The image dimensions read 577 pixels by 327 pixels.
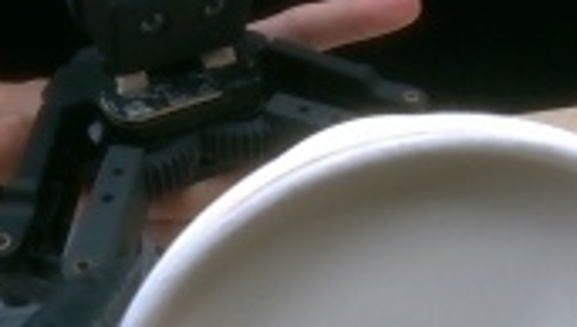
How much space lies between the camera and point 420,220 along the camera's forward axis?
68mm

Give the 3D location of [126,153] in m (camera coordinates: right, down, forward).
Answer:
(-0.044, -0.002, 0.207)

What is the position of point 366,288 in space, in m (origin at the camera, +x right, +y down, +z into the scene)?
(0.007, 0.012, 0.069)

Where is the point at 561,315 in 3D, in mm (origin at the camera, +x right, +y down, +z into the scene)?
(26, 15, 68)

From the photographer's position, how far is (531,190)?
6.8 centimetres

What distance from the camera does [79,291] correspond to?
85 mm

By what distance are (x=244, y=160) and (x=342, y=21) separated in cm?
9.8

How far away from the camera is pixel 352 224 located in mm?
68

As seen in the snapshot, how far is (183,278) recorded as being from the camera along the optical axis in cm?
6.7

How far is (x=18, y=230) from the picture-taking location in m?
0.18

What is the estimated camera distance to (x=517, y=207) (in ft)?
0.22

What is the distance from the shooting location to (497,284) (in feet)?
0.22

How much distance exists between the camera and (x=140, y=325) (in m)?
0.07
